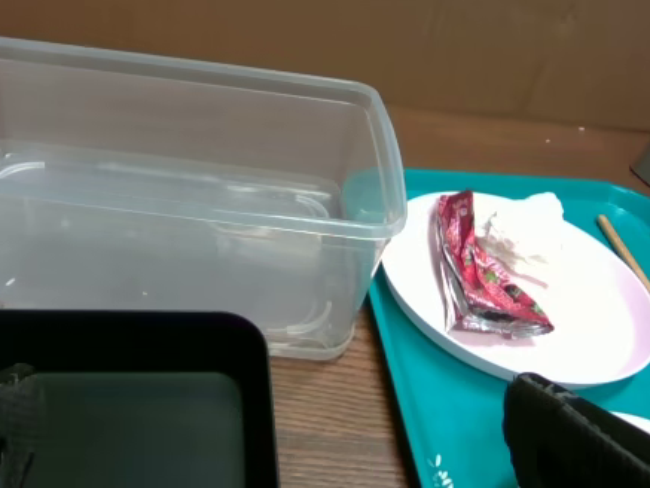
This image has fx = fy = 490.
How far off are the gripper fingertips from the plate near x=600, y=345? Reply in plain English.
Straight-line range from the fingertips to the plate near x=600, y=345: 30.1 cm.
What's the forward offset of the teal tray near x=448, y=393 from the fingertips along the tool axis? Answer in a sentence.
Counting only the direction the gripper points, the teal tray is ahead of the jaw tips by 13.5 cm.
Measure the sideways offset of the teal tray from the jaws. Answer in a sentence.
The left/right displacement of the teal tray relative to the tool tip is 9.9 cm right.
In the wrist camera image, does the gripper need to move up or down to point straight at the teal tray? Answer in a sentence.
Per the wrist feed, pointing the jaws at the teal tray needs a move down.
